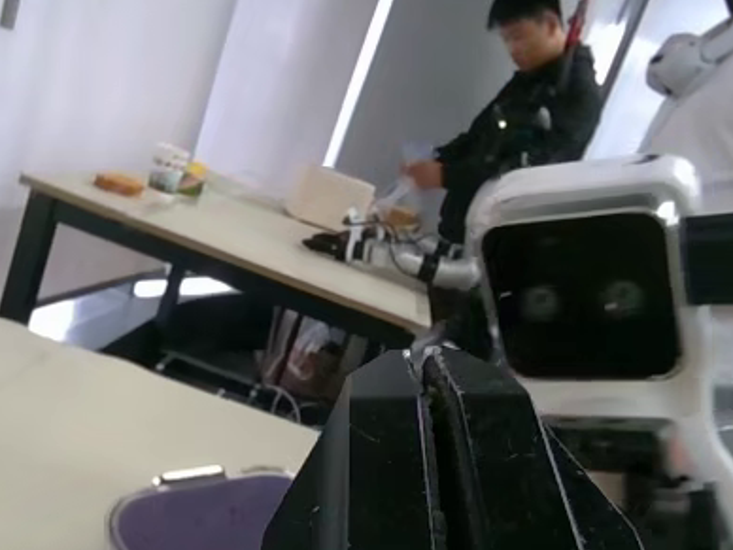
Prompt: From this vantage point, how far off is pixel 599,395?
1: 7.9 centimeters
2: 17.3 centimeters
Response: 2

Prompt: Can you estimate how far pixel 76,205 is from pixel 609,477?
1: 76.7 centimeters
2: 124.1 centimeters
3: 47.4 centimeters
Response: 2

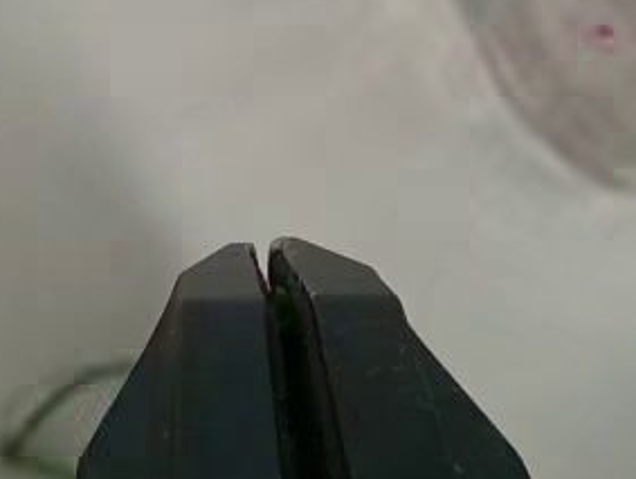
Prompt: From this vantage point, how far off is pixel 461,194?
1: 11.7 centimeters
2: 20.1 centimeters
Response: 2

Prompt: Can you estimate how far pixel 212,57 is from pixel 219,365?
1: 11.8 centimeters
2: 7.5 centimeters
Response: 1

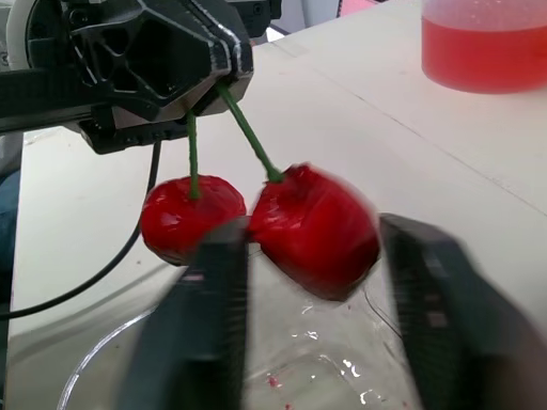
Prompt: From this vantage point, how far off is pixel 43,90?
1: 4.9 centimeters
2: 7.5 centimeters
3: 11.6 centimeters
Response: 3

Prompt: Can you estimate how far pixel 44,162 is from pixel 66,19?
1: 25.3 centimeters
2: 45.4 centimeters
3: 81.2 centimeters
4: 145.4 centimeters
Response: 2

